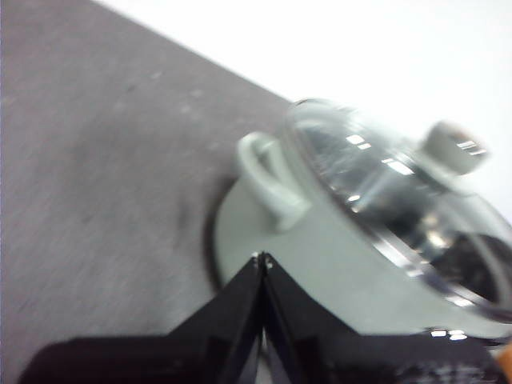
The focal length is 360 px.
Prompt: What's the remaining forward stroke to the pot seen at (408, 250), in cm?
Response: 6.6 centimetres.

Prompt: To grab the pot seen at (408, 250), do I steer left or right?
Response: Right.

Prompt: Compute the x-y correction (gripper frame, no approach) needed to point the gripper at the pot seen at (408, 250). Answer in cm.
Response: Right: 8.2 centimetres, down: 3.0 centimetres.

